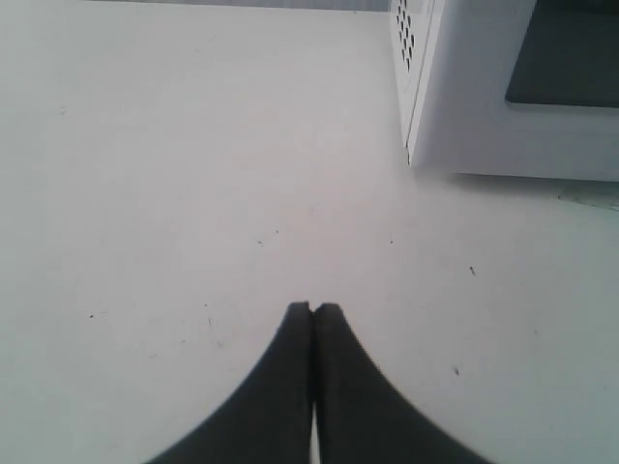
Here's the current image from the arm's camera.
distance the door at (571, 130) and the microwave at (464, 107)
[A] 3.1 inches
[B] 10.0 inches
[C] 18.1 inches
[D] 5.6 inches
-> A
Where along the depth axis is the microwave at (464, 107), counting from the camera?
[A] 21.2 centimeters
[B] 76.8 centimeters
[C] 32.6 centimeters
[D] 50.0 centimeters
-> C
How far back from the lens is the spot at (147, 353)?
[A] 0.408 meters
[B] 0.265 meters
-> B
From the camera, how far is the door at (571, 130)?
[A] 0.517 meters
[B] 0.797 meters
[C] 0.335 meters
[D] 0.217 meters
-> C
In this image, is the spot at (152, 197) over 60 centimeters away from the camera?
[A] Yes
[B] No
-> B
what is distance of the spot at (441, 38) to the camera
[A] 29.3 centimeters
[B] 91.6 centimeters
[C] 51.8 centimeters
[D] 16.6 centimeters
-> A
